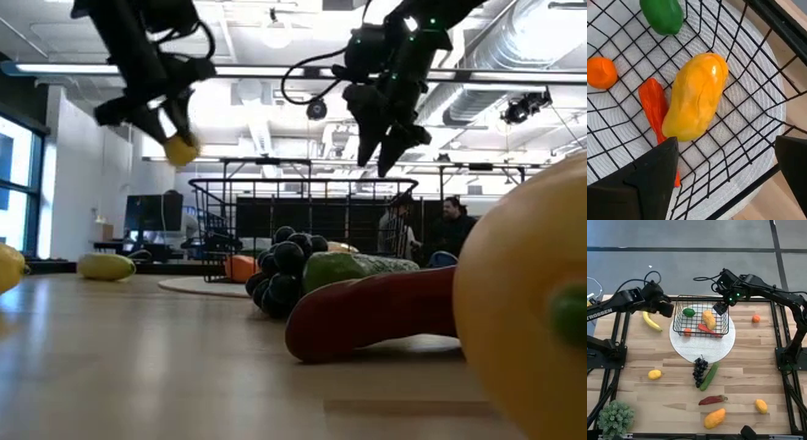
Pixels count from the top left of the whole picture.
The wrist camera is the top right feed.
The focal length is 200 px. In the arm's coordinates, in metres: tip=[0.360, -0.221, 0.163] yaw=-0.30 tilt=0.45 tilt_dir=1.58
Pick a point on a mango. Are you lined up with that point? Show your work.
Mango: at (692, 96)
Spot straight below the gripper: (733, 132)
Gap right in the image ≈ -0.045 m
Gap up in the image ≈ 0.043 m
Image right, in the arm's axes = (cos(yaw), sin(yaw)) = (cos(-0.30), sin(-0.30)) = (0.955, -0.296)
Image up, in the arm's axes = (-sin(yaw), cos(yaw)) = (0.296, 0.955)
Move = gap right · image right + gap up · image up = -0.045 · (0.955, -0.296) + 0.043 · (0.296, 0.955) = (-0.030, 0.054) m
New position = tip + move = (0.360, -0.221) + (-0.030, 0.054) = (0.330, -0.167) m
Length of the move = √((-0.030)² + 0.054²) = 0.062 m
Lined up (within 0.02 m)? 0.062 ≥ 0.02, so no
